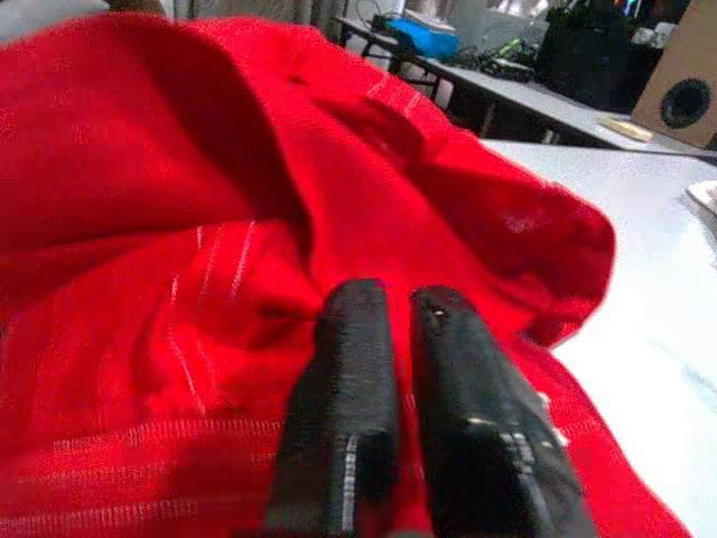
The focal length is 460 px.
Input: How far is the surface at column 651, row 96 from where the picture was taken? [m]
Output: The camera is 1.136 m from the surface at column 651, row 96.
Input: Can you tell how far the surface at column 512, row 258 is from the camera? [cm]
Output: Estimated at 17.4 cm.
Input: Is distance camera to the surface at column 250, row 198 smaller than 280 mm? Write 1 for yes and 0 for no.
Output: 1
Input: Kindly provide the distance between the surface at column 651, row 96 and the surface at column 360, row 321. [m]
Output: Looks like 1.359 m.
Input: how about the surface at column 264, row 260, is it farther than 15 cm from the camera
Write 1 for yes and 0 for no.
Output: 0
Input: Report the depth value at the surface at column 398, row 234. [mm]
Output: Its depth is about 145 mm.
